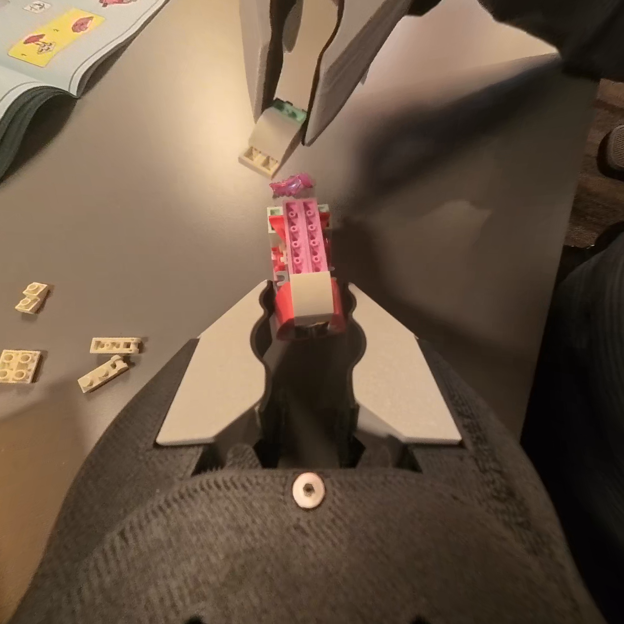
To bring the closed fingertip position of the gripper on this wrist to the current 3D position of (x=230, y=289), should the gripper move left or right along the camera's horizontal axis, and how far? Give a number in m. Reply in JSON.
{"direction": "left", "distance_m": 0.048}

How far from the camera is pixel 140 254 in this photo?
0.515ft

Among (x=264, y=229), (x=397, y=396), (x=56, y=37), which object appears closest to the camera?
(x=397, y=396)

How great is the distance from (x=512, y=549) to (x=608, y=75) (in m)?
0.348

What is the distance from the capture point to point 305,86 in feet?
0.660

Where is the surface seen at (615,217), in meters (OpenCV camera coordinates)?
(1.144, -0.357, 0.989)

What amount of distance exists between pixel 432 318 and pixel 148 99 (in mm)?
250

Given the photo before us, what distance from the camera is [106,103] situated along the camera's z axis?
0.619ft

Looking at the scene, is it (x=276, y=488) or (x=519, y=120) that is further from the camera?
(x=519, y=120)

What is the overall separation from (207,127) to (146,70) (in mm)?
76

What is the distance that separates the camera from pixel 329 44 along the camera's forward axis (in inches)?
3.79

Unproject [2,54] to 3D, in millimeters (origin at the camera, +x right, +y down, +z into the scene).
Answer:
(-225, -187, 190)

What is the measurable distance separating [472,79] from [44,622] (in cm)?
33.4

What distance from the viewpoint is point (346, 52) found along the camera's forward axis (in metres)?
0.097

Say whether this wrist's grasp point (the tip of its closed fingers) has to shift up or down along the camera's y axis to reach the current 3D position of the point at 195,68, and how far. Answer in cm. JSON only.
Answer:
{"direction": "up", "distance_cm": 17.3}

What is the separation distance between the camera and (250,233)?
0.164 metres

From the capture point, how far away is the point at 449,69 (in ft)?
0.696

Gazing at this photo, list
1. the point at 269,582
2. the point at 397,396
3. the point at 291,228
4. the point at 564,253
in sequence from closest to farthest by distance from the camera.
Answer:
1. the point at 269,582
2. the point at 397,396
3. the point at 291,228
4. the point at 564,253

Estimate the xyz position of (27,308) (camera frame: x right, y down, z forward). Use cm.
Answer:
(-15.3, -0.2, 14.1)

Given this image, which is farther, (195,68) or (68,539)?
(195,68)

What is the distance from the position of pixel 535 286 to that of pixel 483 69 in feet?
0.622

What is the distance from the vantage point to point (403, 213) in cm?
17.2

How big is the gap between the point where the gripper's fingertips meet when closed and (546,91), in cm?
25.3

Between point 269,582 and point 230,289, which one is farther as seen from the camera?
point 230,289

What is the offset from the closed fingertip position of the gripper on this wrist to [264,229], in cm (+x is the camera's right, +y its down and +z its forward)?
(-3.0, -3.7, 1.3)

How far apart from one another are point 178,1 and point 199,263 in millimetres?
249

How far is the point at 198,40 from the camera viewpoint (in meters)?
0.211
